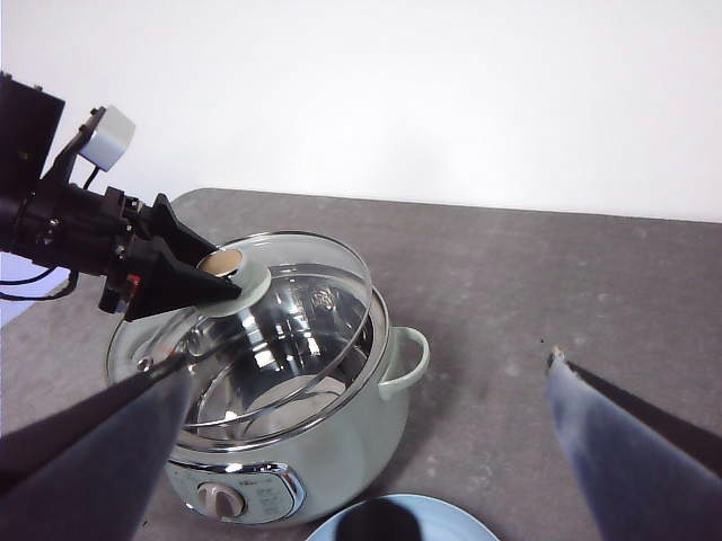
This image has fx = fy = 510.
<question>I want to know how far the steamer seen at (340, 441) is from the camera.</question>
<answer>41.1 centimeters</answer>
<question>Let me know whether the surface at (133, 98) is farther from the camera than 40 centimeters.</question>
<answer>yes</answer>
<question>Determine whether the lid seen at (295, 327) is located at a distance greater than 26 centimeters from the camera.</question>
<answer>yes</answer>
<question>Seen from the camera, which is farther off, the surface at (256, 277) or the surface at (257, 130)?</question>
<answer>the surface at (257, 130)</answer>
